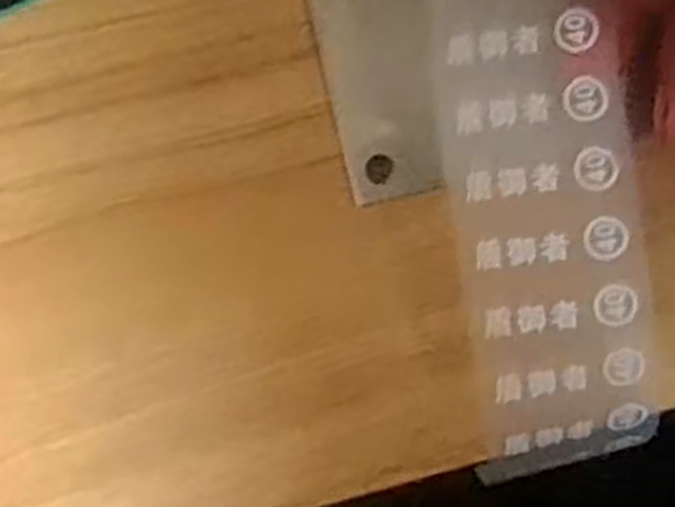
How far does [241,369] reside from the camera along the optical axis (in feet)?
0.850

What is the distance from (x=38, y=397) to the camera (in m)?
0.262

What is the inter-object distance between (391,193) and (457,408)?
0.055 m

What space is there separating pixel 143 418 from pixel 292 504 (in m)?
0.042

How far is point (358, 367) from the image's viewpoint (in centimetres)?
25.7

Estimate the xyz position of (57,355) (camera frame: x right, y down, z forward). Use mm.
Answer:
(-67, 24, 261)

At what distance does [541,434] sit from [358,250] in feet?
0.208

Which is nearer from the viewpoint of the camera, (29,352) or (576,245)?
(576,245)

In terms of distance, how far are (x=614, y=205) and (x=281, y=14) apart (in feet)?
0.313

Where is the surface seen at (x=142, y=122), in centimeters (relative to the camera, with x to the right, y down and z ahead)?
(-4.8, -3.3, 25.9)

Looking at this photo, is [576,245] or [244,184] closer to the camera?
[576,245]

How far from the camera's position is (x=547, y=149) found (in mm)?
234

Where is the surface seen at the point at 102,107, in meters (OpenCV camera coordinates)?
(-0.058, -0.036, 0.259)

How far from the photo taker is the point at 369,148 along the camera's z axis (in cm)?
25.4

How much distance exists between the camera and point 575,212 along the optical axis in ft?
0.768

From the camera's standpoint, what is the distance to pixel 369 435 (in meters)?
0.258

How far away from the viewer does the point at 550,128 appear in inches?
9.16

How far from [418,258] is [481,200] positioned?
0.024 metres

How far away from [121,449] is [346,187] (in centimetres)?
8.3

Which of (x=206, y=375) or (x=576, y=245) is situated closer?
(x=576, y=245)

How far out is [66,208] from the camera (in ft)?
0.856
